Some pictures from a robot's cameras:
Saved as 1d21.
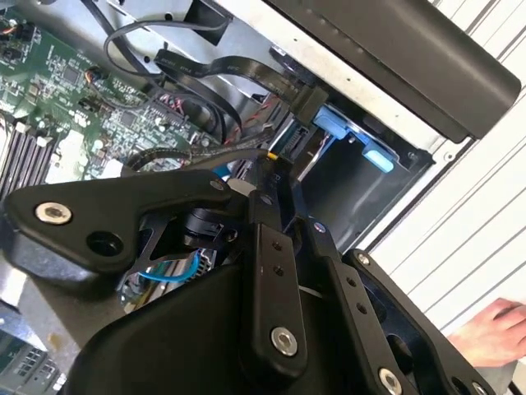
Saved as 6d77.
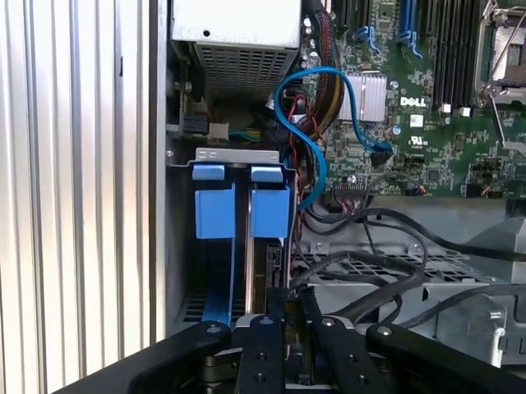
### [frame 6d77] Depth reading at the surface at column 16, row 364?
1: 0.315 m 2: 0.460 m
1

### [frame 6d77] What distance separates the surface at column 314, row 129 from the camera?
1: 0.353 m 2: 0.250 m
2

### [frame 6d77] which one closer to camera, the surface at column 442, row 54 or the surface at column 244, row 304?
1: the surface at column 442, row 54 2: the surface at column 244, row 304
2

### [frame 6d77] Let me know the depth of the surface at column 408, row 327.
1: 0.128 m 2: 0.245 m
2

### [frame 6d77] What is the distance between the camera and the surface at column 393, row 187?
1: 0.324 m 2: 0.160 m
1

